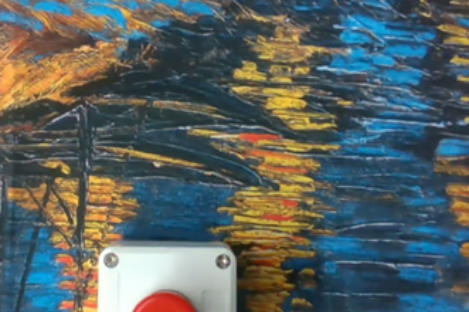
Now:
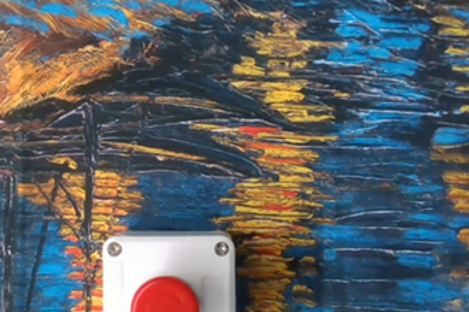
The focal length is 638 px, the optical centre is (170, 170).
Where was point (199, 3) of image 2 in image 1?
[200, 5]
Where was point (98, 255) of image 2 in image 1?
[90, 265]
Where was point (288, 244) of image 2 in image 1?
[287, 256]
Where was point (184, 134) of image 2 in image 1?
[183, 139]
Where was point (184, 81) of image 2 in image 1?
[183, 85]
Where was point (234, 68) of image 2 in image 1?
[235, 73]
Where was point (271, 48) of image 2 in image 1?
[273, 53]
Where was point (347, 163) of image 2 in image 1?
[350, 173]
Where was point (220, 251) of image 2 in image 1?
[221, 264]
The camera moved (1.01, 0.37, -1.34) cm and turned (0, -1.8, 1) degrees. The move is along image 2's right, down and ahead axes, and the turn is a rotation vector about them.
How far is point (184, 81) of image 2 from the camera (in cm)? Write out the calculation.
Match in image 1: (183, 85)
Lens distortion: small
Without the rotation = (183, 85) rotated by (0, 1.8, -1) degrees = (202, 85)
Parallax in x = 202 - 184 = 18 px
Pixels from centre = 202 - 170 = 32 px
Depth = (focal length * move right - pixels from centre * move ahead) / parallax = (638 * 1.01 - 32 * (-1.34)) / 18 = (644.38 - (-42.88)) / 18 = 687.26 / 18 = 38.2 cm
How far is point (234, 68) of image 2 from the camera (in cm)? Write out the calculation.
Match in image 1: (235, 73)
Lens distortion: small
Without the rotation = (235, 73) rotated by (0, 1.8, -1) degrees = (254, 71)
Parallax in x = 254 - 234 = 20 px
Pixels from centre = 254 - 170 = 84 px
Depth = (focal length * move right - pixels from centre * move ahead) / parallax = (638 * 1.01 - 84 * (-1.34)) / 20 = (644.38 - (-112.56)) / 20 = 756.94 / 20 = 37.8 cm
